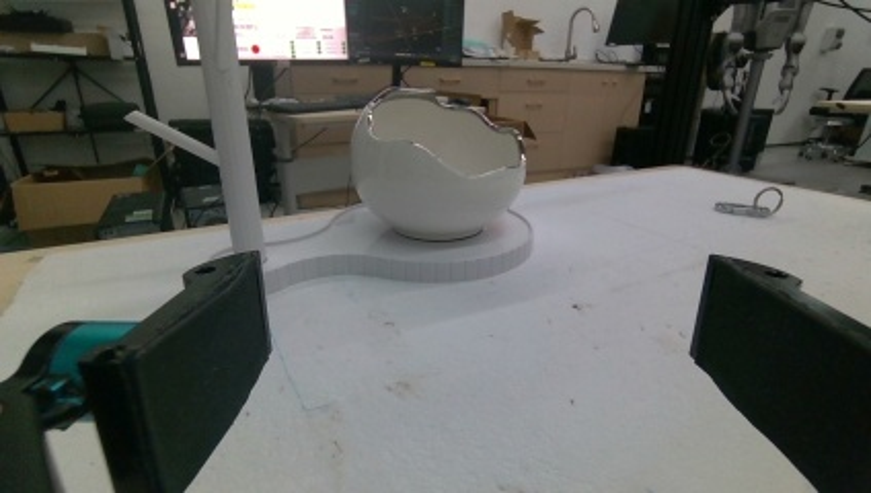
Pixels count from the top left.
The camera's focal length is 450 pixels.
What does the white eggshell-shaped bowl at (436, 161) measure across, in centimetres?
Around 12.3 centimetres across.
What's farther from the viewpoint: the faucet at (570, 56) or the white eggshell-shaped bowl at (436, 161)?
Probably the faucet.
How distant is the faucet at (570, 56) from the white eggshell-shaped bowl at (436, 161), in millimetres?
Straight line: 3310 millimetres.
